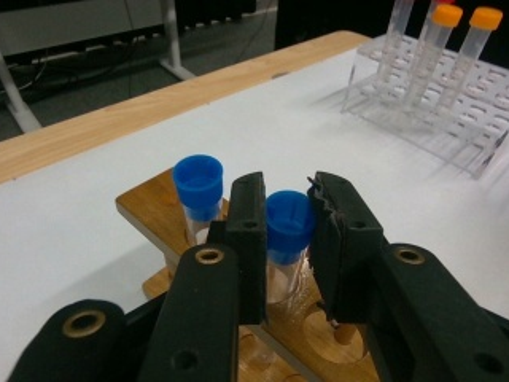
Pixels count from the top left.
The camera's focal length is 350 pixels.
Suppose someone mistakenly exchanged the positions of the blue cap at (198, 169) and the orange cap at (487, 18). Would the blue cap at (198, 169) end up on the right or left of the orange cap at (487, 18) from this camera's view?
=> right
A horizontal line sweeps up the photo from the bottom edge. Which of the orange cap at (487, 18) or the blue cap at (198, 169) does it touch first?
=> the blue cap
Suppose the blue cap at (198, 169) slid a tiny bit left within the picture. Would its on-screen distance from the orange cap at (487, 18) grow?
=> yes
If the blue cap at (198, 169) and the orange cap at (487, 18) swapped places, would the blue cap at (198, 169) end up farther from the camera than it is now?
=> yes
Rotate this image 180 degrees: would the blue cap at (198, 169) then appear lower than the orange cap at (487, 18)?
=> no
